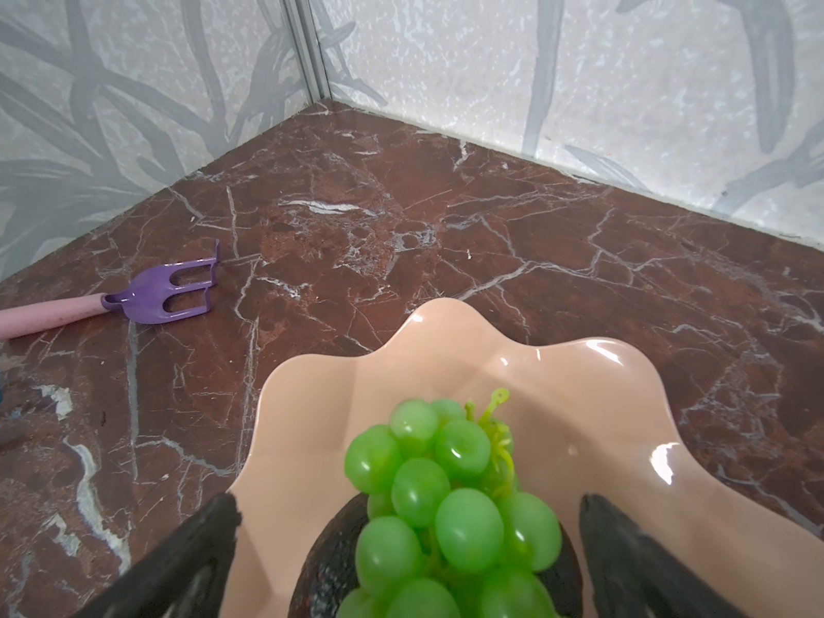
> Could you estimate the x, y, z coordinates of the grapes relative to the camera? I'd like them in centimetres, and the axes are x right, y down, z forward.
1.4, 5.2, 9.4
